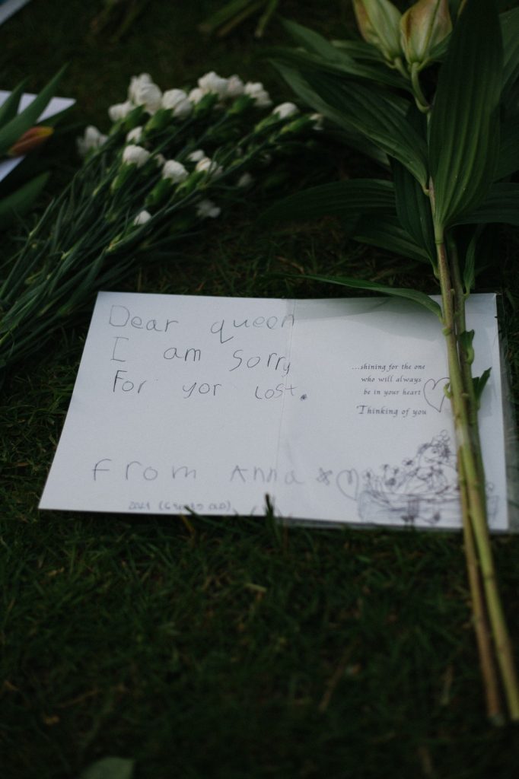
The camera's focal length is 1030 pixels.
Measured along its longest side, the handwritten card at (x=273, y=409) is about 0.280 m.
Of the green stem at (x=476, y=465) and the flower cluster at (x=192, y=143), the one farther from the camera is the flower cluster.
